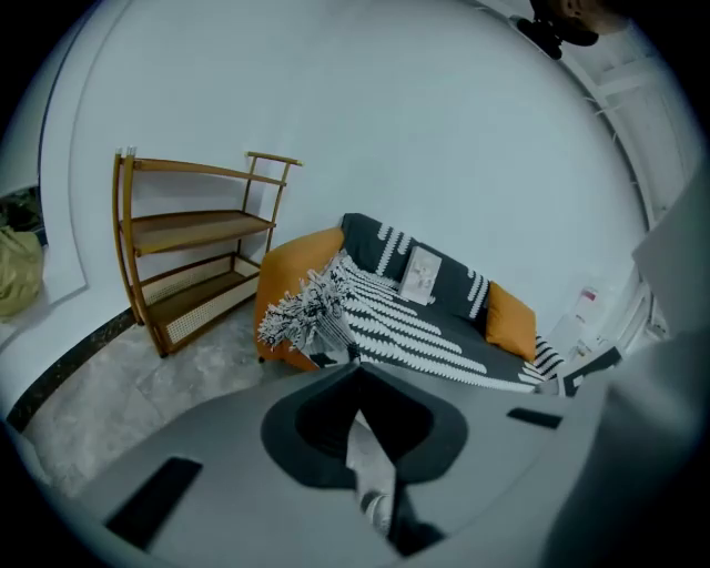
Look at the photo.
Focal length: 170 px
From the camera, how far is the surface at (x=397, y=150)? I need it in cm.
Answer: 75.4
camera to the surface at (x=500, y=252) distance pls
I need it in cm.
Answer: 87.2
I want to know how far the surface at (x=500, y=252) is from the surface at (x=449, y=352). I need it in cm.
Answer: 81.5
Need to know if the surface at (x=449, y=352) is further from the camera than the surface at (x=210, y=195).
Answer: No.
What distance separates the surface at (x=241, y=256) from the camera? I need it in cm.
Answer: 93.7
